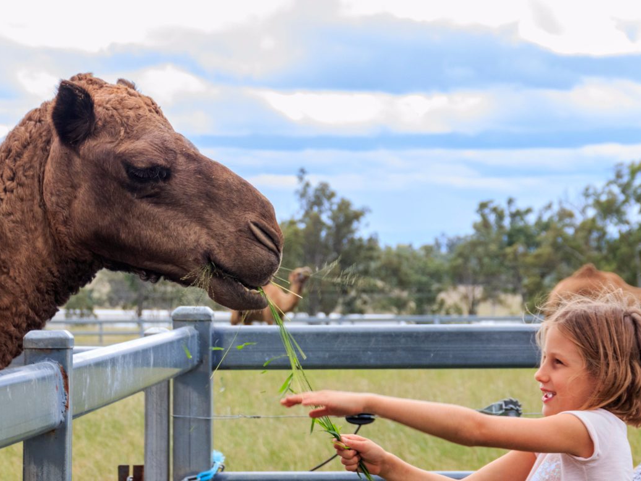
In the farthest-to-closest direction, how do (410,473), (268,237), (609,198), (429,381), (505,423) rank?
(609,198) > (429,381) > (268,237) > (410,473) > (505,423)

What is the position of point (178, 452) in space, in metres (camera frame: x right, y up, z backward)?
(-0.51, -0.77, -3.13)

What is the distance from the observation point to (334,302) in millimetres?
40008

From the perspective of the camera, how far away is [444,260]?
55.4 metres

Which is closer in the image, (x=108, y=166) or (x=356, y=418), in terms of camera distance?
(x=356, y=418)

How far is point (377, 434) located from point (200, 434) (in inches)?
129

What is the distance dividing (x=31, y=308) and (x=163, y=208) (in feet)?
1.77

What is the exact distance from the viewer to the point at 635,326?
2.38 metres

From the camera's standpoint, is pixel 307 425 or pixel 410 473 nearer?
pixel 410 473

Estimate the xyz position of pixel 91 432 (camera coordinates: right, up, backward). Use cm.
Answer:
(-159, -133, -597)

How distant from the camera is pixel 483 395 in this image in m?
9.15

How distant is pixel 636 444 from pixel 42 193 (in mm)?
4296

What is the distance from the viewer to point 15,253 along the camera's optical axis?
110 inches

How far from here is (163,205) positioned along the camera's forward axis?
9.63ft

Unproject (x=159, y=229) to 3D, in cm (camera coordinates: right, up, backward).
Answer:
(-54, 4, -292)

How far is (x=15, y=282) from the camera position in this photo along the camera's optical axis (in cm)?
275

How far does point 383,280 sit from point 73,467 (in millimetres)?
33805

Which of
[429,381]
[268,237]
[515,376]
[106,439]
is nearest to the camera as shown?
[268,237]

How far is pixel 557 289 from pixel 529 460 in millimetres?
12846

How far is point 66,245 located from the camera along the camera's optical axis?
9.51 ft

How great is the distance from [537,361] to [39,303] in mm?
1843

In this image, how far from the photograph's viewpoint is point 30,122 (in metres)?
3.04

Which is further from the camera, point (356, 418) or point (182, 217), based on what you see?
point (182, 217)
